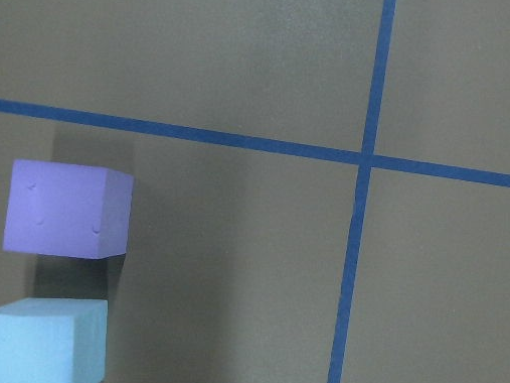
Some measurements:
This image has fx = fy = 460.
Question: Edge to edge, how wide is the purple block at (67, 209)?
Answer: 8.0 cm.

